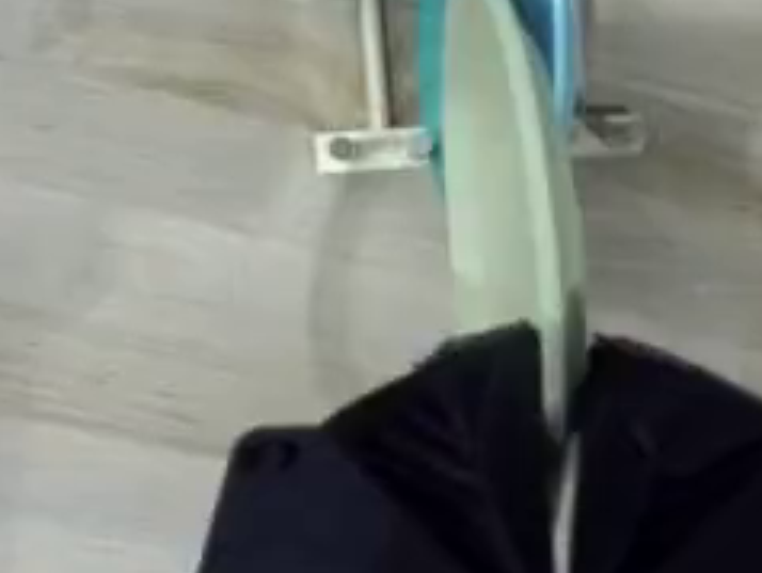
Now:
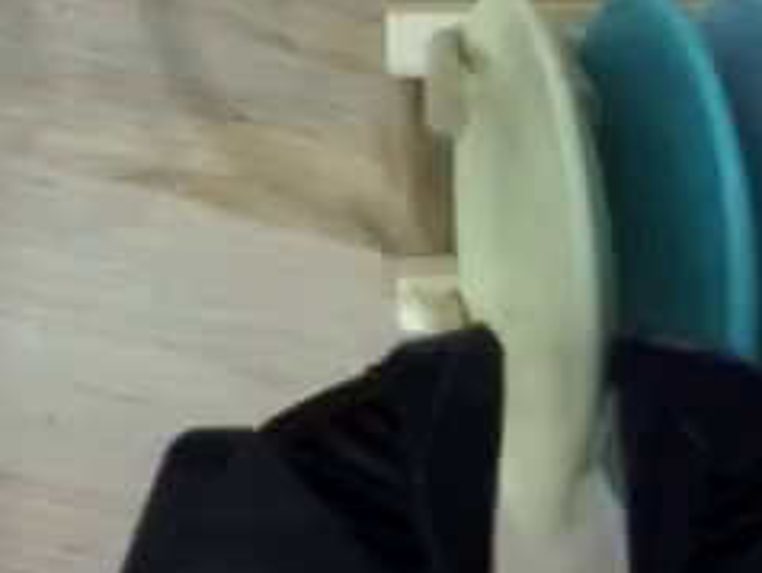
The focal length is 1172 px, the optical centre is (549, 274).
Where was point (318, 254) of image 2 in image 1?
[274, 134]
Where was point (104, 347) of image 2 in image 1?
[127, 211]
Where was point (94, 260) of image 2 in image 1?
[123, 146]
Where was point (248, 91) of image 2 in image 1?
[225, 22]
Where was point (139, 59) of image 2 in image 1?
[156, 3]
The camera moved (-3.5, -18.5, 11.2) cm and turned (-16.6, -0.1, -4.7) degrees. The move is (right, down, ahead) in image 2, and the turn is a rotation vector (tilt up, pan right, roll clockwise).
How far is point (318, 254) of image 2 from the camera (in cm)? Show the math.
Match in image 1: (274, 134)
Lens distortion: small
Without the rotation = (274, 134) rotated by (16.6, 0.1, 4.7) degrees = (281, -258)
Disparity in y = -258 - 254 = -512 px
Pixels from centre = -258 - 274 = -532 px
Depth = (focal length · move down - pixels from centre · move ahead) / disparity = (1172 · (-18.5) - (-532) · 11.2) / (-512) = (-21682 - (-5958.4)) / (-512) = -15723.6 / (-512) = 30.7 cm
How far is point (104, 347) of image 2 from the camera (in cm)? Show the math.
Match in image 1: (127, 211)
Lens distortion: small
Without the rotation = (127, 211) rotated by (16.6, 0.1, 4.7) degrees = (124, -182)
Disparity in y = -182 - 347 = -529 px
Pixels from centre = -182 - 274 = -456 px
Depth = (focal length · move down - pixels from centre · move ahead) / disparity = (1172 · (-18.5) - (-456) · 11.2) / (-529) = (-21682 - (-5107.2)) / (-529) = -16574.8 / (-529) = 31.3 cm
